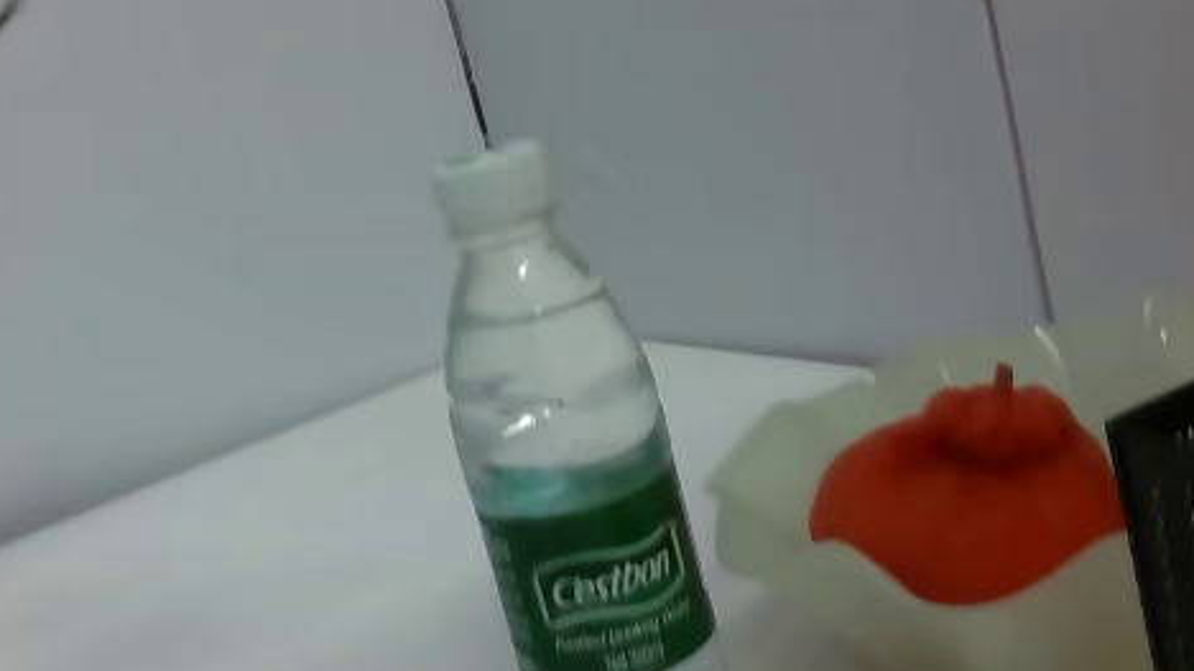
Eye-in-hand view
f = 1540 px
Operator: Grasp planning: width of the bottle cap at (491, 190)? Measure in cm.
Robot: 3.1cm
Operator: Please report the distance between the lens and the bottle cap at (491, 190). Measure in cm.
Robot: 41.5cm
